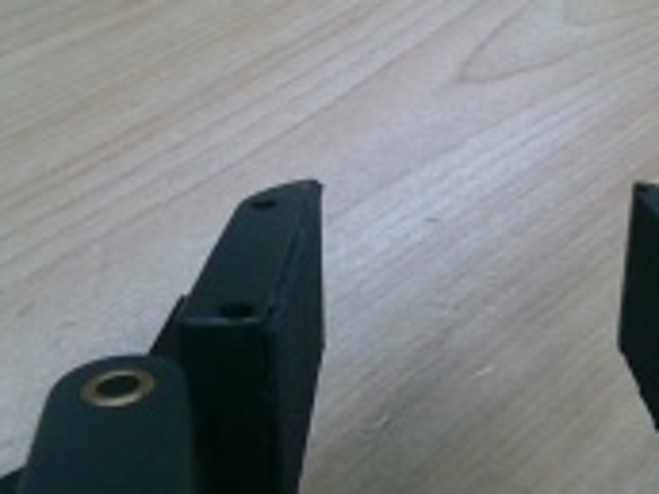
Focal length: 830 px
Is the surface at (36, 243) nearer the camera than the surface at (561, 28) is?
yes
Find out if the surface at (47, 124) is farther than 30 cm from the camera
no
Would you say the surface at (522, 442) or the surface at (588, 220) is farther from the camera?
the surface at (588, 220)
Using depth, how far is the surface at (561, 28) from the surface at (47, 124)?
10.4 cm
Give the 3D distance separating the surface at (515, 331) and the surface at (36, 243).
7.9 cm
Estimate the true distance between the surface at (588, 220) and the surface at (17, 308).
9.7 cm
